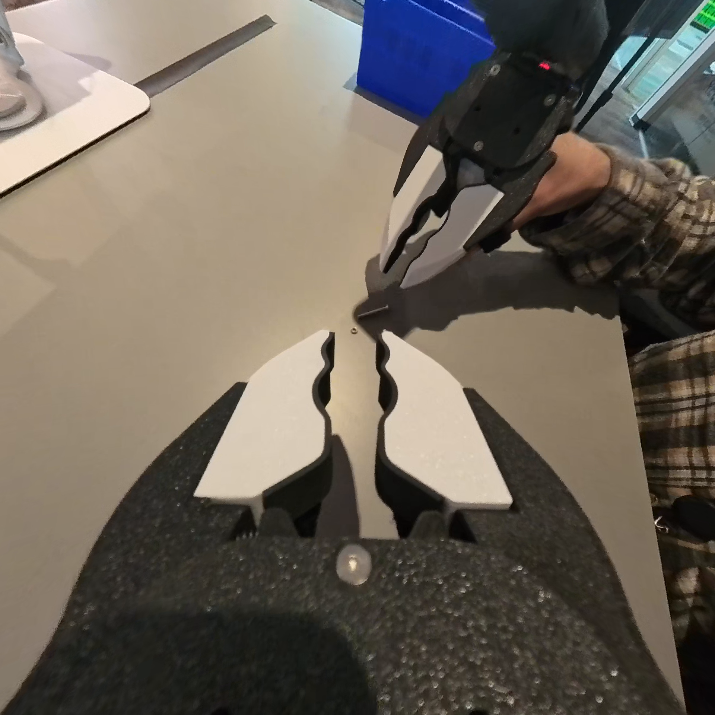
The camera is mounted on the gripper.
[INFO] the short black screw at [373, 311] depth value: 26.5 centimetres
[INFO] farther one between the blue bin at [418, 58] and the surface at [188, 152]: the blue bin at [418, 58]
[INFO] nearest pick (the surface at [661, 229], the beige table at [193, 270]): the beige table at [193, 270]
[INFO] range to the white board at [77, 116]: 27.8 centimetres
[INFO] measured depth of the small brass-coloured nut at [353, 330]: 25.5 centimetres
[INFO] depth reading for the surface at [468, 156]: 21.1 centimetres
